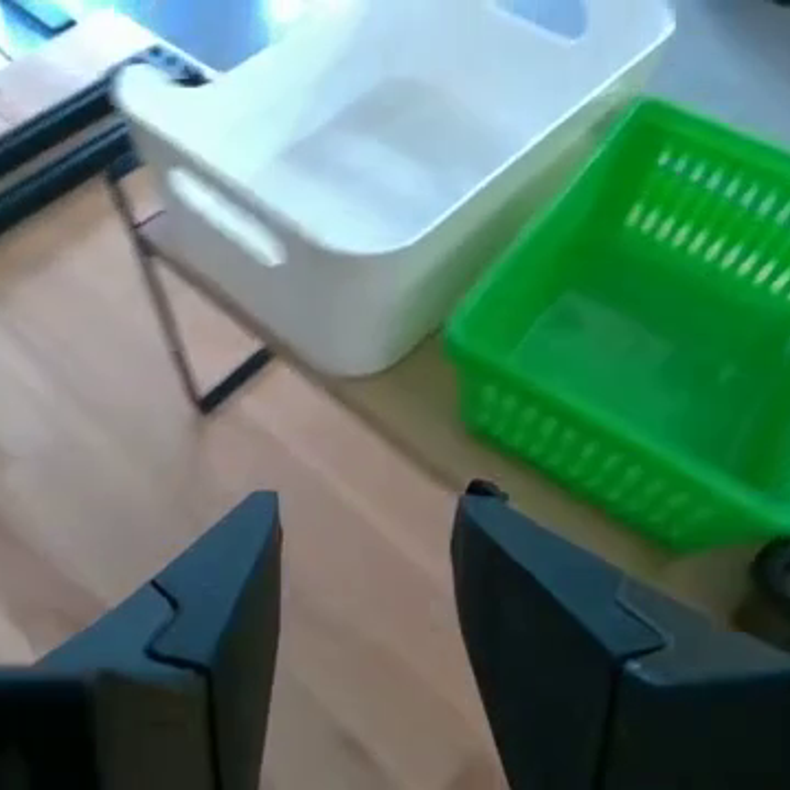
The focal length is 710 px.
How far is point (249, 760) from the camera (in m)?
0.08
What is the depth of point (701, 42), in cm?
218.1
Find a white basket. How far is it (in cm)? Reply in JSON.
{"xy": [380, 152], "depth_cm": 36.7}
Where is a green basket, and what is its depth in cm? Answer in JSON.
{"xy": [687, 308], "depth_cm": 30.7}
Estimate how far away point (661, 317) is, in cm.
30.5
